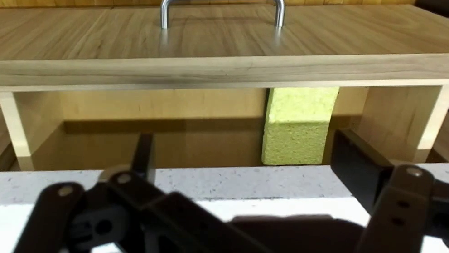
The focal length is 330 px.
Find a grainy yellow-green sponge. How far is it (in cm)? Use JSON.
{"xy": [300, 106], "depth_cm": 34.9}
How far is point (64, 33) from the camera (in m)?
0.284
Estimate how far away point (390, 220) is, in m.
0.083
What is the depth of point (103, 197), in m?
0.110
